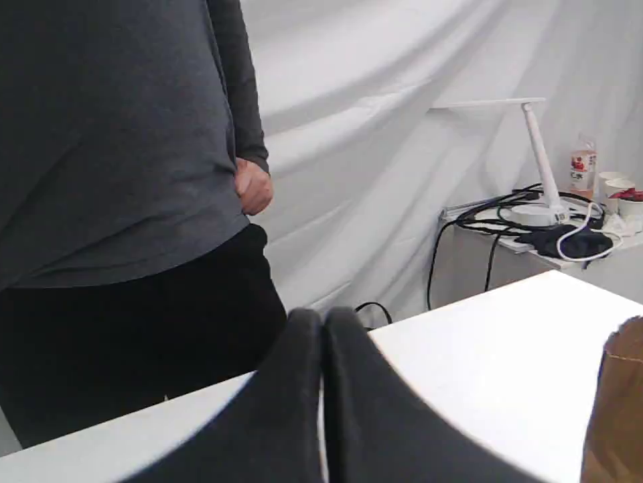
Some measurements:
distance from camera to the spot at pixel (570, 29) - 61.0 in.
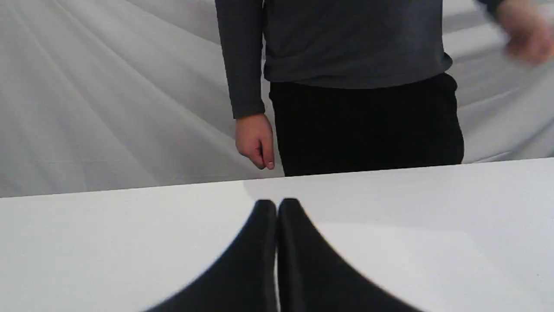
distance from camera to the spot at pixel (417, 155) - 30.0 in.
